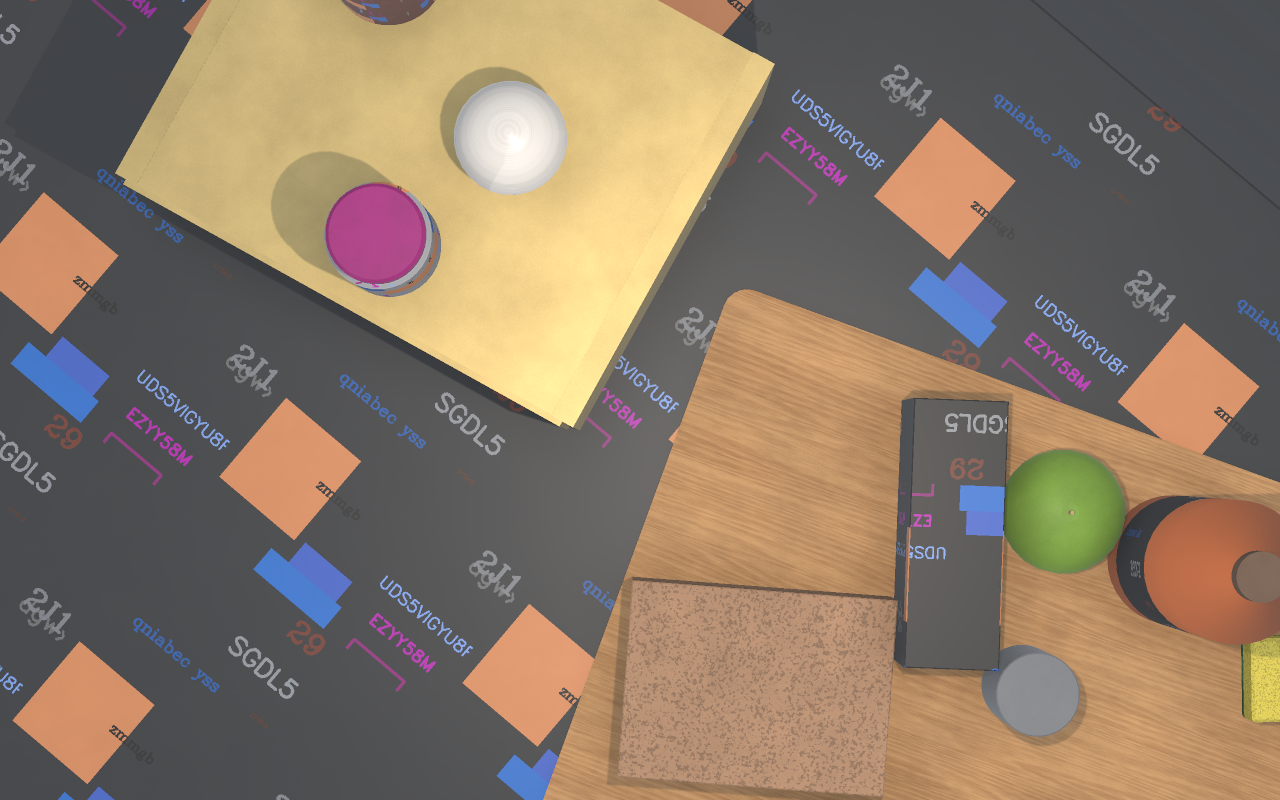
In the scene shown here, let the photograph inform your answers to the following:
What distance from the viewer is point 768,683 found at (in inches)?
81.45

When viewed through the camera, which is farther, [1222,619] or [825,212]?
[825,212]

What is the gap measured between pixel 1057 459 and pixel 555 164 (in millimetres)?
423

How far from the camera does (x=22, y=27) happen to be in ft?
7.031

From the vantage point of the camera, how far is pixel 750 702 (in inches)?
81.44

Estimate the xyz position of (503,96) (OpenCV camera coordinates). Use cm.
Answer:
(-8.1, -18.1, 186.5)

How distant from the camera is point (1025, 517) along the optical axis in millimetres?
2067

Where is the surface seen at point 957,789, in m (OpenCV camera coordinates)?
(0.216, 0.265, 2.131)

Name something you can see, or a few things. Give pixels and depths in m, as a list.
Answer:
- bottle (1201, 566): 1.870 m
- jar (382, 239): 1.811 m

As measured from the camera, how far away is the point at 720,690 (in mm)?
2069

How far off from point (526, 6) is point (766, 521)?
416mm

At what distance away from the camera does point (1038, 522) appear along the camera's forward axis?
2.062m

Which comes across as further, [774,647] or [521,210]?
[774,647]

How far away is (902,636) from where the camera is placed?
2054 millimetres

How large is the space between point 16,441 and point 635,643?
0.448 m

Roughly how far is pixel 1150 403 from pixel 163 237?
2.243 feet

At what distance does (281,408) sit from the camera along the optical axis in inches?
84.18

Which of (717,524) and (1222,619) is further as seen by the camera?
(717,524)
